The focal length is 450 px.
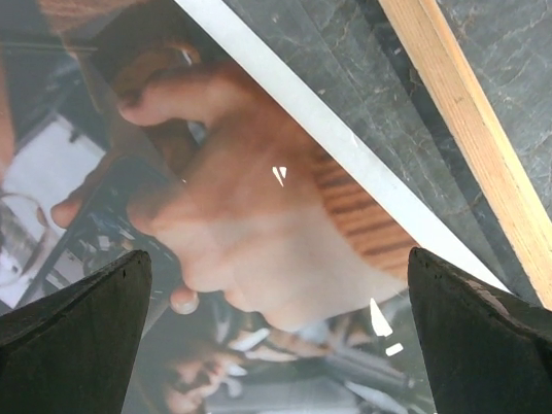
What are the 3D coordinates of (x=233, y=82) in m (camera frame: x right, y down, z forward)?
(-0.021, -0.062, 0.224)

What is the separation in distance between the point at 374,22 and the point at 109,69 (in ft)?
0.445

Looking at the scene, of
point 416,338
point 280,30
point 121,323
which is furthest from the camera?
point 416,338

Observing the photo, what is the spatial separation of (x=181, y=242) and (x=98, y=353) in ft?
0.466

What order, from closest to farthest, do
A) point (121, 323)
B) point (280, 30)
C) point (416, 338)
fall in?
point (121, 323), point (280, 30), point (416, 338)

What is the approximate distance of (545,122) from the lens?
0.706 ft

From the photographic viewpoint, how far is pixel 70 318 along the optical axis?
9.3 centimetres

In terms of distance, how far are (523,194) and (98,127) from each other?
0.224 metres

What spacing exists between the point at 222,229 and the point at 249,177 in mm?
32

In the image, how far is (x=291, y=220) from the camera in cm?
23.7

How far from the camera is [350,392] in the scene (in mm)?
255

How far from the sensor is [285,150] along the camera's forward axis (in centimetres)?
22.9

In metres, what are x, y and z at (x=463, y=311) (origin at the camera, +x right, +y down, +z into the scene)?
(0.043, 0.024, 0.102)

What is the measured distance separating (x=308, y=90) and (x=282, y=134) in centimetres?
2.5

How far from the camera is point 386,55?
21.7 centimetres

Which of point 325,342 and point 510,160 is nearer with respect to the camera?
point 510,160

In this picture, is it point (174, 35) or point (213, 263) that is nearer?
point (174, 35)

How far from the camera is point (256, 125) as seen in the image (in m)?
0.228

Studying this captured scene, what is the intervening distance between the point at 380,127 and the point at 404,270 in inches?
3.00

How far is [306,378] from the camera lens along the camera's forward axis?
25.6 cm

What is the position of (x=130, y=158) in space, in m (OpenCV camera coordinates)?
(-0.078, -0.026, 0.239)

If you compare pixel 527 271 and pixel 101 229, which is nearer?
pixel 527 271

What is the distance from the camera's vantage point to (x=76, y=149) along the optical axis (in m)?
0.242
